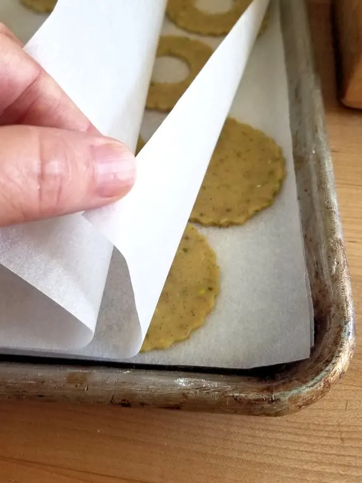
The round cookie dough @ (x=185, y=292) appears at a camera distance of 34.4 cm.
